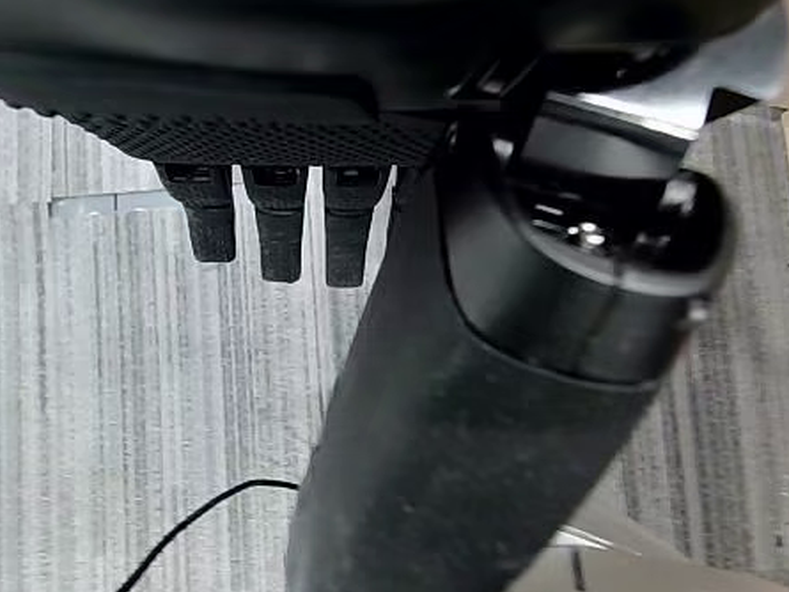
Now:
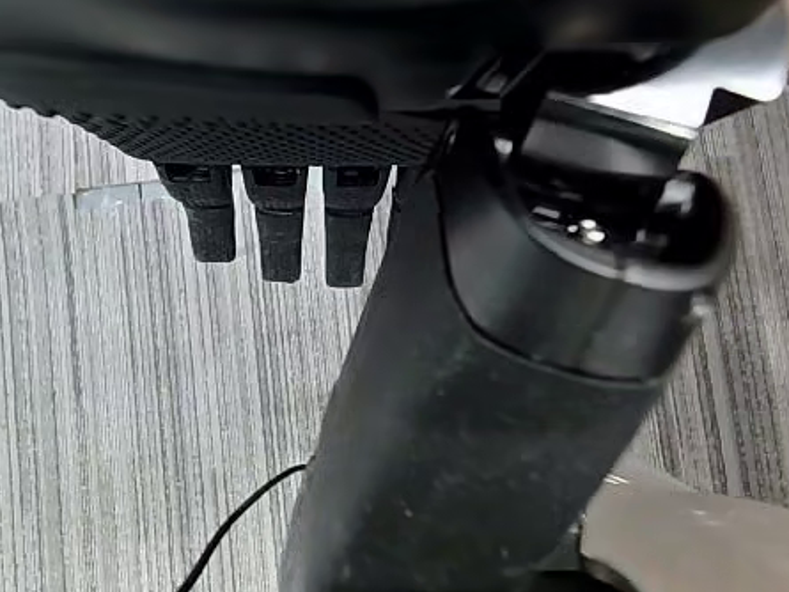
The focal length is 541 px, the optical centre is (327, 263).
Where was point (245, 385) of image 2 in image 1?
[210, 402]
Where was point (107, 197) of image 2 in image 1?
[82, 207]
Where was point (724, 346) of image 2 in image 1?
[692, 385]
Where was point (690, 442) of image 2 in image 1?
[653, 480]
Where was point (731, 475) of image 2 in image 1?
[693, 516]
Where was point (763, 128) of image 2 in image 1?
[744, 166]
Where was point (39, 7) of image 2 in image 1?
on the gripper
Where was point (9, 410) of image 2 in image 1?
out of view
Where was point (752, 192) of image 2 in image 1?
hidden
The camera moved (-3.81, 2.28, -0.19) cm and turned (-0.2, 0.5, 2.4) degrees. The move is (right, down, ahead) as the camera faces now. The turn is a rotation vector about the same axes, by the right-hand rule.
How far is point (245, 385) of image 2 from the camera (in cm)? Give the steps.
Match in image 1: (210, 402)
Lens distortion: small
With the camera's turn undone = (210, 402) rotated by (0.2, -0.5, -2.4) degrees = (211, 405)
Parallax in x = 211 - 245 = -34 px
Pixels from centre = 211 - 327 = -116 px
Depth = (focal length * move right - pixels from centre * move ahead) / parallax = (541 * (-3.81) - (-116) * (-0.19)) / (-34) = (-2061.21 - 22.04) / (-34) = -2083.25 / (-34) = 61.3 cm
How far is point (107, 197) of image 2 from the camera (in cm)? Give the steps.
Match in image 1: (82, 207)
Lens distortion: small
With the camera's turn undone = (82, 207) rotated by (0.2, -0.5, -2.4) degrees = (74, 215)
Parallax in x = 74 - 107 = -33 px
Pixels from centre = 74 - 327 = -253 px
Depth = (focal length * move right - pixels from centre * move ahead) / parallax = (541 * (-3.81) - (-253) * (-0.19)) / (-33) = (-2061.21 - 48.07) / (-33) = -2109.28 / (-33) = 63.9 cm
